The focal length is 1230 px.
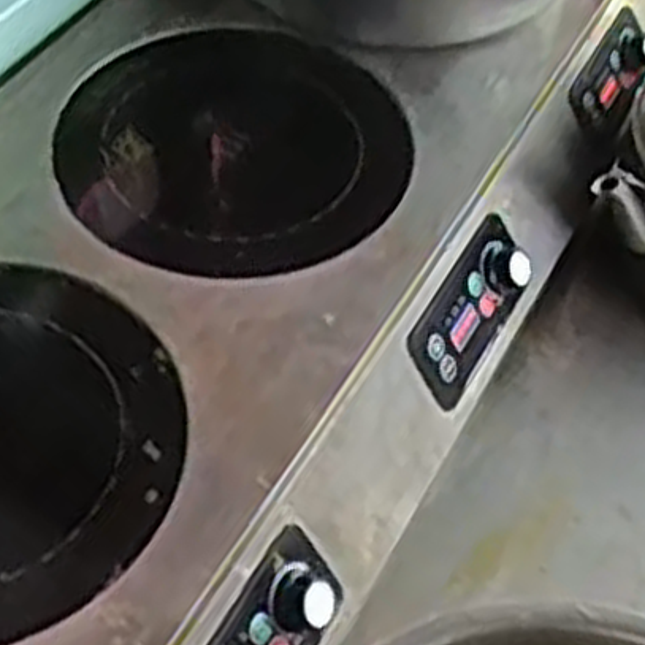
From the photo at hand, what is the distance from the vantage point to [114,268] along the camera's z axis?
2.449ft

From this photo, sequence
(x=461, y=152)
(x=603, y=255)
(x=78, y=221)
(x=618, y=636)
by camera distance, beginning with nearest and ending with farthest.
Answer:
(x=618, y=636)
(x=78, y=221)
(x=461, y=152)
(x=603, y=255)

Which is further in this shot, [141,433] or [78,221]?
[78,221]

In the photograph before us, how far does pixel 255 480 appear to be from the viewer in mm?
668

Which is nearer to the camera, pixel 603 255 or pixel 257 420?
pixel 257 420

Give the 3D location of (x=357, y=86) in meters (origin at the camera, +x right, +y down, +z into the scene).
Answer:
(0.024, -0.164, 0.847)

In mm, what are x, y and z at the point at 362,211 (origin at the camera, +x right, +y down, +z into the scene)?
(25, -70, 778)

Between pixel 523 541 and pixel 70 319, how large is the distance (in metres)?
0.334

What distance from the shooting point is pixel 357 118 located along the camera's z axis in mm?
847

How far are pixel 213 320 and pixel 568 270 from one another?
1.124 feet

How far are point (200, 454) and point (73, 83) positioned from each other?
1.003 ft

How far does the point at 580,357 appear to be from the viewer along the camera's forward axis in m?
0.915

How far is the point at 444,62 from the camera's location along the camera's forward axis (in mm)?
895

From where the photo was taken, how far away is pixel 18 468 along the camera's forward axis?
0.671 metres

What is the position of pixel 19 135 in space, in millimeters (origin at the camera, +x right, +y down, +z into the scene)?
(-202, -124, 810)

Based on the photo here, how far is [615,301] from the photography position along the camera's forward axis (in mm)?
947

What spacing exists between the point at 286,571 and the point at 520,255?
282mm

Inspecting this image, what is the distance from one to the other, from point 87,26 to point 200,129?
23.8 centimetres

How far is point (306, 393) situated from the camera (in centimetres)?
70.3

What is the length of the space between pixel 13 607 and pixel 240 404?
158mm

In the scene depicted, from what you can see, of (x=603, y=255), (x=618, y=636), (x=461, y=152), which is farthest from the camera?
(x=603, y=255)

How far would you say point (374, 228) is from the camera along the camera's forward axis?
2.540ft

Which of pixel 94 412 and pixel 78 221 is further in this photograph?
pixel 78 221
